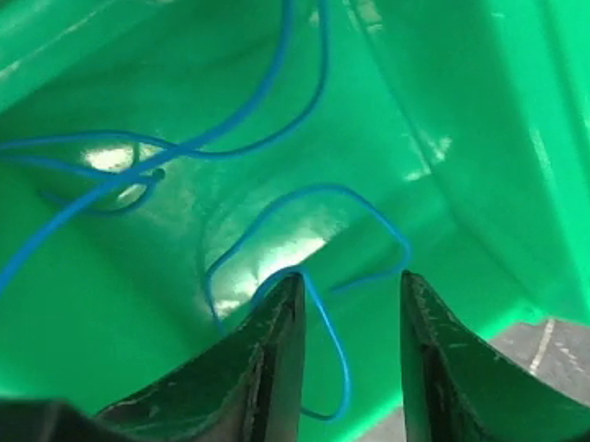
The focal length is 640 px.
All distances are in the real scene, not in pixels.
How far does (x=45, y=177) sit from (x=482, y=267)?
0.138 metres

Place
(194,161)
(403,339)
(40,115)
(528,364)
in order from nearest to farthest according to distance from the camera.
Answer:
1. (403,339)
2. (40,115)
3. (194,161)
4. (528,364)

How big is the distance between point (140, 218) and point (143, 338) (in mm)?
34

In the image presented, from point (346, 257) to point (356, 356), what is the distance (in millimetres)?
34

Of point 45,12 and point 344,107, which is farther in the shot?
point 344,107

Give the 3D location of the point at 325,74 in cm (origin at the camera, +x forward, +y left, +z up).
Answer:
(18.5, -0.9, 4.2)

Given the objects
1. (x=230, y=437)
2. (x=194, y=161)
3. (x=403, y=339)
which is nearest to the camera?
(x=230, y=437)

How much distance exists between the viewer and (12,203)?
15.5 cm

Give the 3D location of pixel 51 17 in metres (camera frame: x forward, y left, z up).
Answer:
(0.085, 0.031, 0.026)

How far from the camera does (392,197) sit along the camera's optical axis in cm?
21.8

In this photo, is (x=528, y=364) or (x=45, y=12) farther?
(x=528, y=364)

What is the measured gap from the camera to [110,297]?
0.579ft

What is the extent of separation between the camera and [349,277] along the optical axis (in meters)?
0.229

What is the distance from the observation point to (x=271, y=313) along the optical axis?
4.75 inches

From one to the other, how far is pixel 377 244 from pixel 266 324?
118mm

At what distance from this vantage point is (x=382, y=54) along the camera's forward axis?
183mm

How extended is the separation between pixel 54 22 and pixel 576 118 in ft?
0.315

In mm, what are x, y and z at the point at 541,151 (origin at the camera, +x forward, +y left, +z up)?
(126, -50, 14)

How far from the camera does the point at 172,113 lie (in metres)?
0.178

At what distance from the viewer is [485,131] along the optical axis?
0.477 ft

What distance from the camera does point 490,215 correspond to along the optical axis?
0.187 m

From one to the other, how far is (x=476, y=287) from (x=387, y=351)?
1.45 inches

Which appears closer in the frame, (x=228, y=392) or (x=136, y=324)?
(x=228, y=392)
